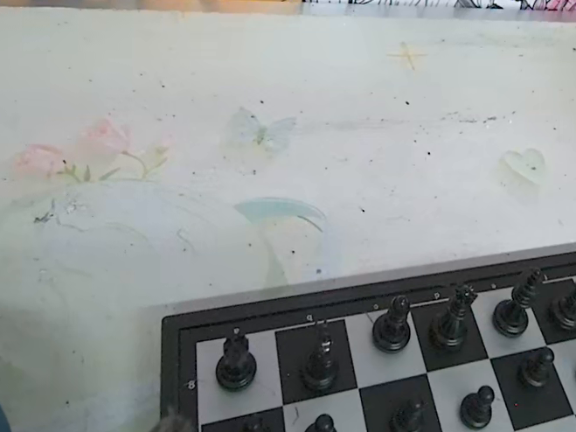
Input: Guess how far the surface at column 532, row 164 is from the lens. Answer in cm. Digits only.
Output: 42.4
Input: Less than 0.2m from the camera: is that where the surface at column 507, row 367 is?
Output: No
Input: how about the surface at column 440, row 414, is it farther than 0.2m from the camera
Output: Yes
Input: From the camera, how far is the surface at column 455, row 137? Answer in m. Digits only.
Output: 0.436
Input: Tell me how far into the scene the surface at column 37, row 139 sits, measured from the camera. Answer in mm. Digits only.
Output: 417
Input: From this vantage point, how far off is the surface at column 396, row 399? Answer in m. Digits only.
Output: 0.303
